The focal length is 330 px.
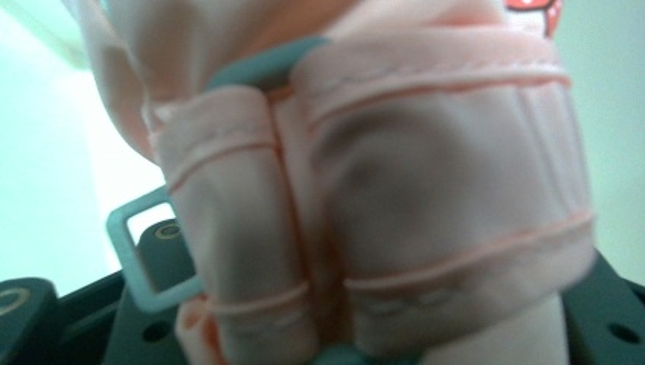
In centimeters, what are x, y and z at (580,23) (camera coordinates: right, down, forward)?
(15.9, -9.8, 20.2)

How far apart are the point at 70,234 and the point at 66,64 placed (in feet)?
0.335

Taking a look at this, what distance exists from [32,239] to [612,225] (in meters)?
0.307

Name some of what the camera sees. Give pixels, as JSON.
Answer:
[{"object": "pale plastic buckle", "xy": [143, 254]}]

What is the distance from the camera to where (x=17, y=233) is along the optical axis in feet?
0.563

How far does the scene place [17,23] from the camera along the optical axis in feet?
0.651

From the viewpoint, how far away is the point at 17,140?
0.601 feet

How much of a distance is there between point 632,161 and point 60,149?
12.60 inches

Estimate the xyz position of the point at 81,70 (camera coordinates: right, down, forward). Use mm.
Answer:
(-143, -67, 194)

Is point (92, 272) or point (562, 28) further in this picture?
point (562, 28)

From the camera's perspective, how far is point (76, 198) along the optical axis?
17.7 cm

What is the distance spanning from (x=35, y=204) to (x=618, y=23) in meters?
0.354

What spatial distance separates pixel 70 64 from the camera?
0.638ft

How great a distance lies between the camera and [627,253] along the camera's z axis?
0.567ft

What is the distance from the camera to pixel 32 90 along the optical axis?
0.190 metres

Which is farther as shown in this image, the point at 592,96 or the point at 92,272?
the point at 592,96

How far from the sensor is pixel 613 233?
17.5cm
